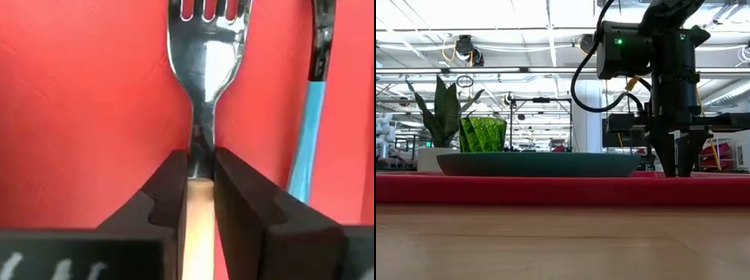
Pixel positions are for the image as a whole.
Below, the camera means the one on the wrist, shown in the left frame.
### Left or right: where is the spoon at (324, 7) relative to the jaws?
Right.

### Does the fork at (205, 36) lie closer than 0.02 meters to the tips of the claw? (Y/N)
N.

